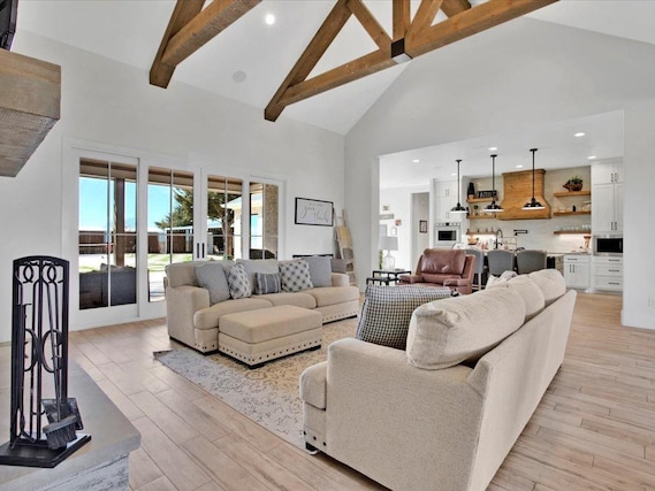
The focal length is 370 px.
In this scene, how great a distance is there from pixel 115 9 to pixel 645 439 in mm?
5989

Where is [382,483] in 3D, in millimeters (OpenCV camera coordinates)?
(240, 1033, 1600)

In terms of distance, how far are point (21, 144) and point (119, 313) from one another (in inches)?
159

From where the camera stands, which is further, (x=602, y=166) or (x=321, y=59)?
(x=602, y=166)

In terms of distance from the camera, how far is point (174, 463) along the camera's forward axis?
1.82 m

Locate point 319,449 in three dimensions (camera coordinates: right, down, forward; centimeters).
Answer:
(-4, 102, 185)

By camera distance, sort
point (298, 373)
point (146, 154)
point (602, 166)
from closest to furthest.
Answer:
point (298, 373)
point (146, 154)
point (602, 166)

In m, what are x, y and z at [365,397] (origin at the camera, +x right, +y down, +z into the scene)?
(0.17, 0.67, 1.63)

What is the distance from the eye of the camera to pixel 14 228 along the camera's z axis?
3984mm

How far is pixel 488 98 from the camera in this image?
5.68 metres

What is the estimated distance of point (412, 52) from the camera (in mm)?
4553

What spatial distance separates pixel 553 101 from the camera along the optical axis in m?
5.13

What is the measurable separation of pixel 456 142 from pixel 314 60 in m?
2.63

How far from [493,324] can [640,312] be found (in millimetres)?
4389

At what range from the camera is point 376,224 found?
291 inches

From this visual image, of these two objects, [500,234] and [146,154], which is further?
[500,234]

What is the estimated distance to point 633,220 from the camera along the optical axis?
4567mm

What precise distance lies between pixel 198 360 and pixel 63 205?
263cm

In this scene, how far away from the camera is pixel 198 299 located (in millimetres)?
3583

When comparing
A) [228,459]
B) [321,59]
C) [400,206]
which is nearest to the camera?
[228,459]

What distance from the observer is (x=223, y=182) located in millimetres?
5850

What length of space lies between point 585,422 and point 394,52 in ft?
14.3
